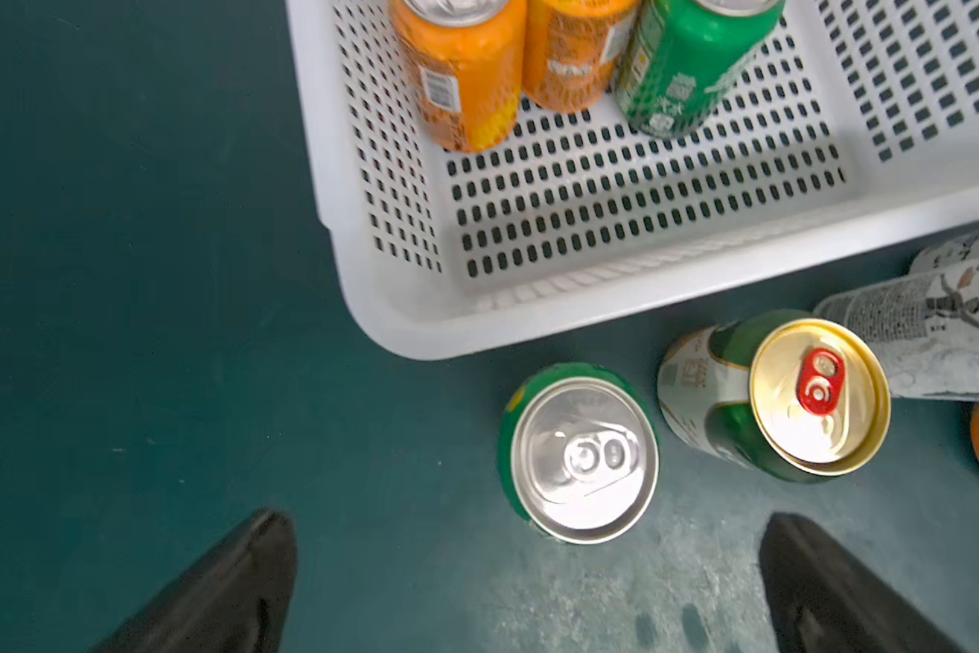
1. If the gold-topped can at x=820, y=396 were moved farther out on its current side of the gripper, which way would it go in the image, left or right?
Right.
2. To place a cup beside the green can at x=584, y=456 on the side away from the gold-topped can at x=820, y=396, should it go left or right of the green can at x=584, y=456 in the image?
Left.
